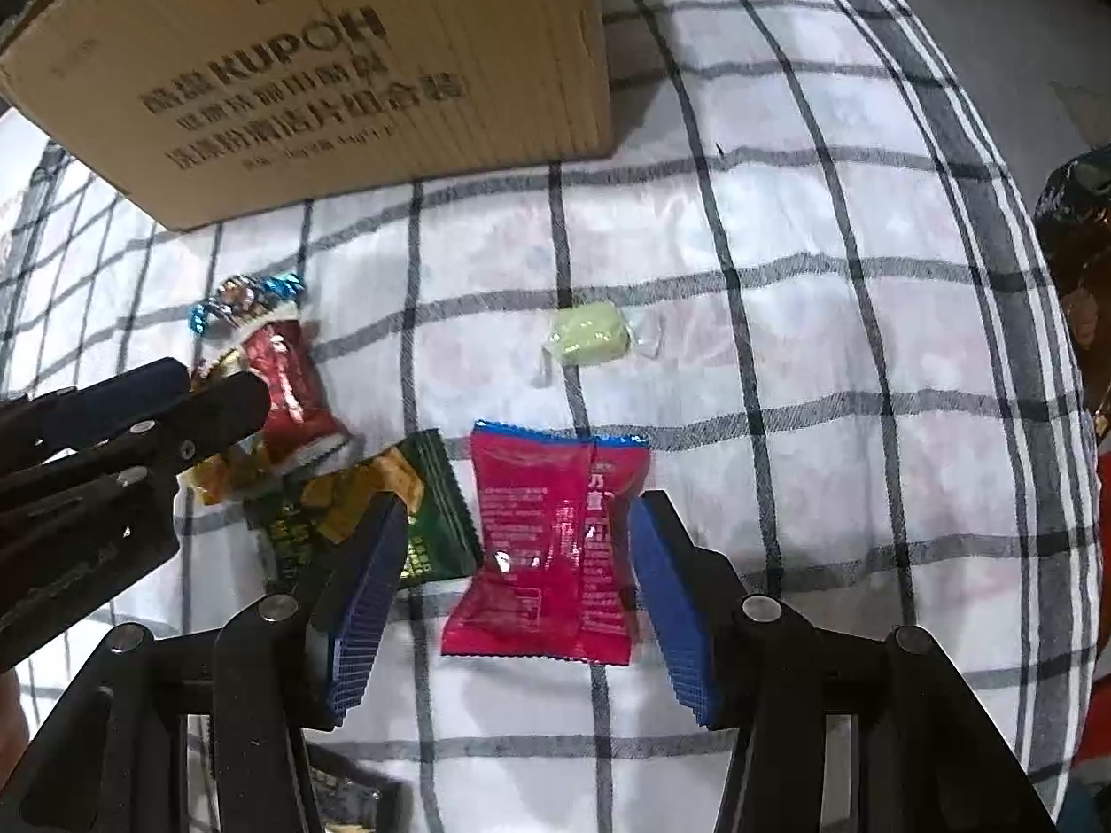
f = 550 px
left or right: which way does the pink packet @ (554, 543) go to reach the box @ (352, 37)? left
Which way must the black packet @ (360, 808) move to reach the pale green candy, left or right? right
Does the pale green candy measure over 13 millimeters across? yes
